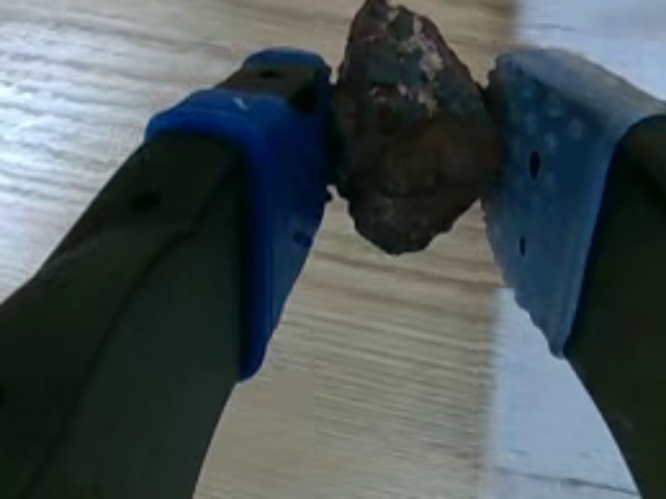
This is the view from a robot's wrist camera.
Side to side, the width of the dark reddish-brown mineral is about 2.0 cm.
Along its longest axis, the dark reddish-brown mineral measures 3.1 cm.
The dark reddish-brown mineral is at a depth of 12.7 cm.
